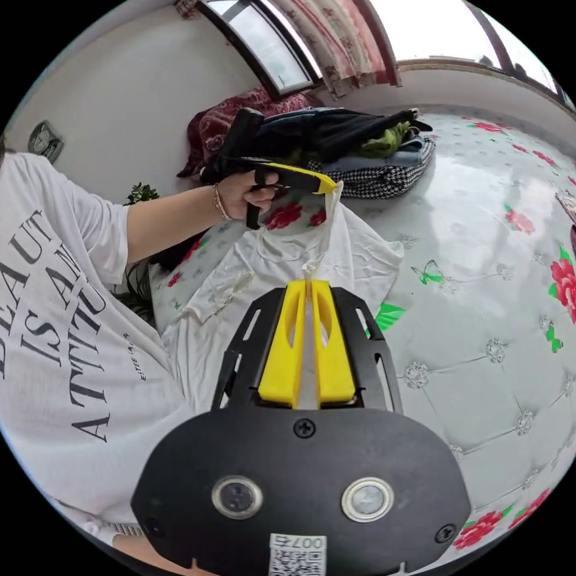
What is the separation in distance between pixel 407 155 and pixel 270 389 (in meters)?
0.438

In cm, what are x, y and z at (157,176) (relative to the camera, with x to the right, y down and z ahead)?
(-101.0, -84.1, 105.9)

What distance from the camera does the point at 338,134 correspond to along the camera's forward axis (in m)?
0.321

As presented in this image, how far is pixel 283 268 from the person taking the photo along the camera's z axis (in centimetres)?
39.7

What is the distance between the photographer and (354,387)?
0.059m

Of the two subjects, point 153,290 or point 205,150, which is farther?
point 205,150

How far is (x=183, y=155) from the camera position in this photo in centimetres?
110.8

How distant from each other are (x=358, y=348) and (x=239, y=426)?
0.054m

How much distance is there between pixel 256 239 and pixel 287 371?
502mm

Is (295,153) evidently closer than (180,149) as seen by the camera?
Yes

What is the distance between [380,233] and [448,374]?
0.273 m

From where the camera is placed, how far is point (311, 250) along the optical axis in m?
0.393

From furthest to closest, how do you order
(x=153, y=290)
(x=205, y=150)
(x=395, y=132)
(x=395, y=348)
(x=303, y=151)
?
(x=205, y=150), (x=153, y=290), (x=303, y=151), (x=395, y=132), (x=395, y=348)

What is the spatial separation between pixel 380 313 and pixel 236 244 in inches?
18.22

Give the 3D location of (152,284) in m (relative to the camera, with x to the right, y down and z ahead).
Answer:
(-0.722, -0.018, 0.833)

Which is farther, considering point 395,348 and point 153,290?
point 153,290

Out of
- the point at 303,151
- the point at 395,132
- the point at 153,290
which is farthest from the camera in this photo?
the point at 153,290

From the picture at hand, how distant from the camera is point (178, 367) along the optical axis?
14.87 inches

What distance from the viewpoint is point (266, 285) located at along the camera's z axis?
0.390 metres

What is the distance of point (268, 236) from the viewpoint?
0.507 meters

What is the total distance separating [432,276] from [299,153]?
0.463 metres

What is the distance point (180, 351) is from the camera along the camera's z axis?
407mm

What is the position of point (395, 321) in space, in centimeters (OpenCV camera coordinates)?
(14.8, 4.7, 22.4)
